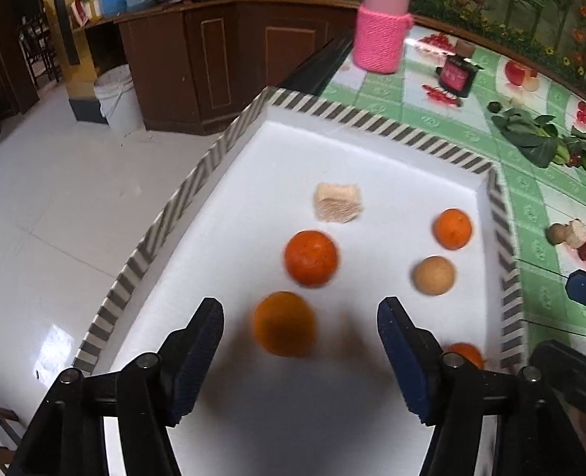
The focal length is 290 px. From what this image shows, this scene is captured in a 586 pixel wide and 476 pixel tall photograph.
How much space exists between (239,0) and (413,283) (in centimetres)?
133.9

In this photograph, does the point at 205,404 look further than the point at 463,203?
No

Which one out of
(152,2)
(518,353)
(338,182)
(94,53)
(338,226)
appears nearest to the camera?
(518,353)

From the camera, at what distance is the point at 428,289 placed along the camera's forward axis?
16.6 cm

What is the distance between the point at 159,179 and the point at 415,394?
1409 millimetres

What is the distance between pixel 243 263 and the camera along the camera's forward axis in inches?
7.07

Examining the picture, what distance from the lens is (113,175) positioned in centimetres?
128.3

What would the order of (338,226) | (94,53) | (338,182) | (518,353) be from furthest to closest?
1. (94,53)
2. (338,182)
3. (338,226)
4. (518,353)

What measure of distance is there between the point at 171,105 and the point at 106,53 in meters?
0.71

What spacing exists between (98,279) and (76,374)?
1139mm

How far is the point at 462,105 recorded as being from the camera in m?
0.35

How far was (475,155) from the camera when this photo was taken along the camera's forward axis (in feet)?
0.71

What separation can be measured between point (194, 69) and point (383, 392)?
144.4 cm

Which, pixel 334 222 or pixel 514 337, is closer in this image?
pixel 514 337

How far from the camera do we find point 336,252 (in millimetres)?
166

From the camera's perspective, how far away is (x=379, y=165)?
9.54 inches

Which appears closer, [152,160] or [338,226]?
[338,226]

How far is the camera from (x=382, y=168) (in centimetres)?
24.1

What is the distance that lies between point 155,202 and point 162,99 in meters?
0.60

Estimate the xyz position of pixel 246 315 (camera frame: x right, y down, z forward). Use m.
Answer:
(-0.027, 0.045, 0.161)

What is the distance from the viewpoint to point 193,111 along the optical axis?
4.379 feet

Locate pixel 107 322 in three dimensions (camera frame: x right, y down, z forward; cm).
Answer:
(-9.3, 4.3, 12.1)

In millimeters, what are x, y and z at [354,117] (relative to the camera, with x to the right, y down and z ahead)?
(54, -105, 234)
